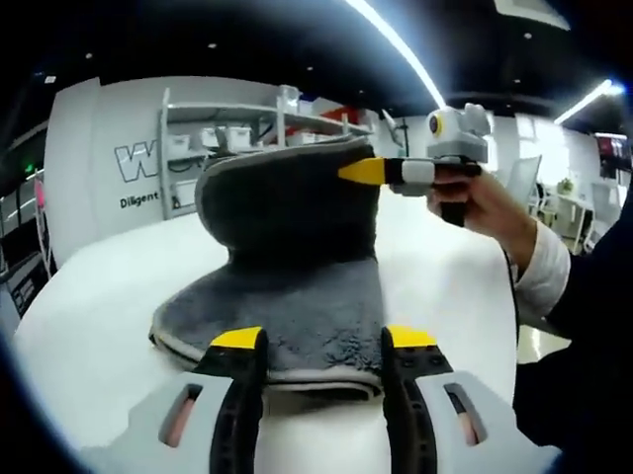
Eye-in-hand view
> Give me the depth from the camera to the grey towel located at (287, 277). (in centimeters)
About 19.5 cm
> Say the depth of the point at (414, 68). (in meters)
About 2.260 m
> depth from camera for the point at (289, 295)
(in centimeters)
About 16.4 cm
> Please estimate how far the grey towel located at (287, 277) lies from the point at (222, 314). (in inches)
About 2.9 in
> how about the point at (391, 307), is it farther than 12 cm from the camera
Yes
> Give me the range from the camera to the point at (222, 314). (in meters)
About 0.135 m
